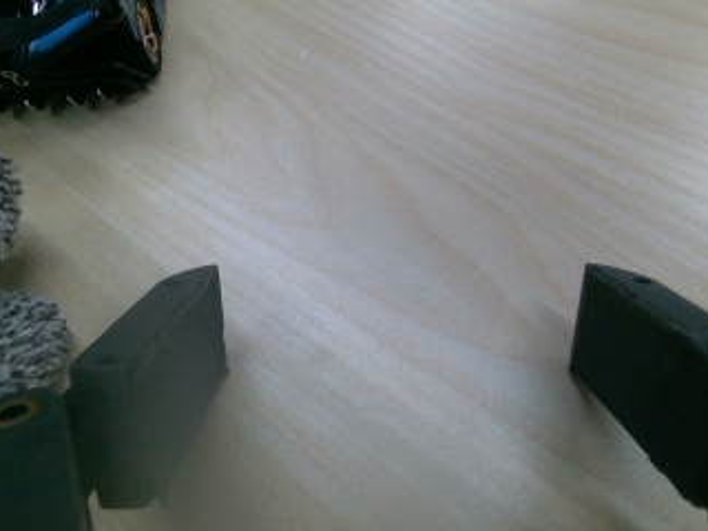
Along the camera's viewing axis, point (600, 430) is 9 centimetres out.
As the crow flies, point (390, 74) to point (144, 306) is 11 centimetres.
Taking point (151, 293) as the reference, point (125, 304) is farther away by 3 centimetres.
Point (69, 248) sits 12 centimetres from the camera.
